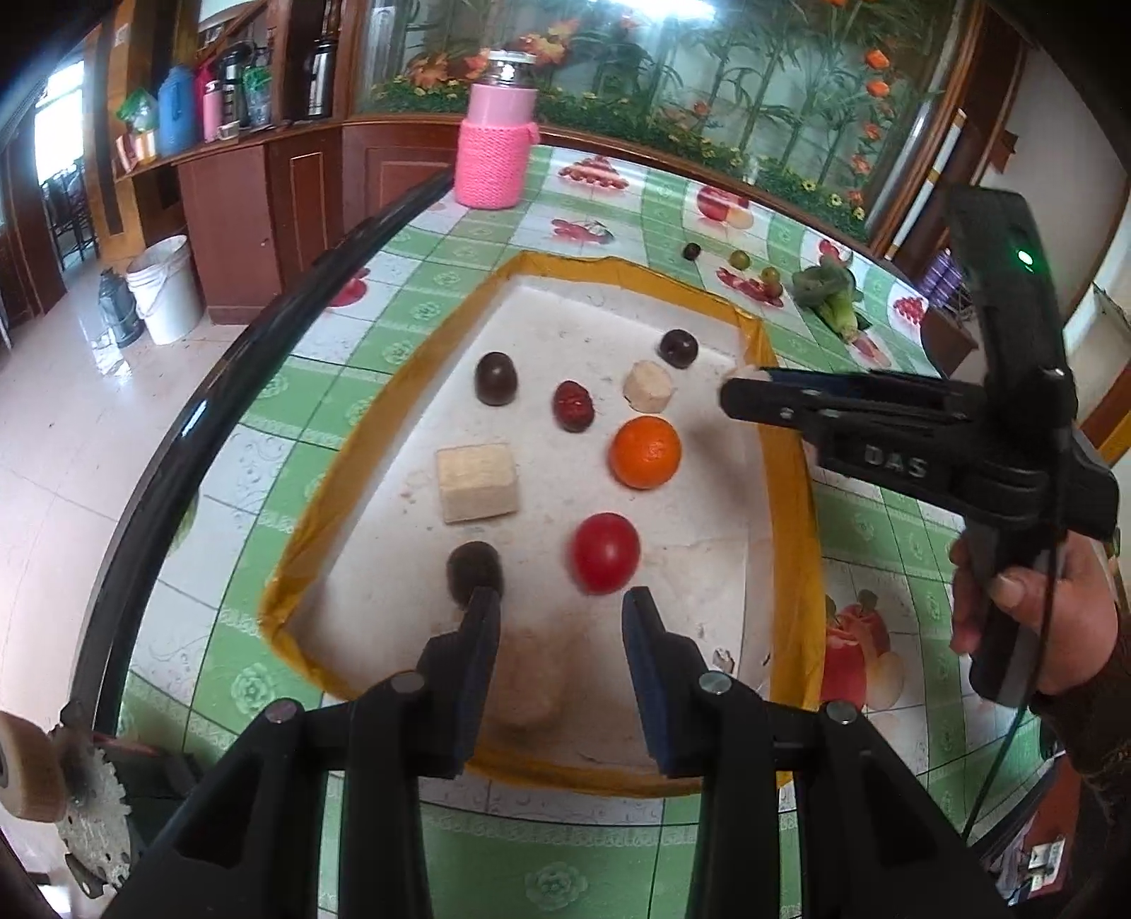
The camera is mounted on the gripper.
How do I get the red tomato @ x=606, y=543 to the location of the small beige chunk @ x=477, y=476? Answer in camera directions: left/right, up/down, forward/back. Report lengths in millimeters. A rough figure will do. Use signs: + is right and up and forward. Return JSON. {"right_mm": -50, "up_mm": 26, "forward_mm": 1}
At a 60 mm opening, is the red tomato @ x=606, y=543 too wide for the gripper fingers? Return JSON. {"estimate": false}
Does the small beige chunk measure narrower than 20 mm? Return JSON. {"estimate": false}
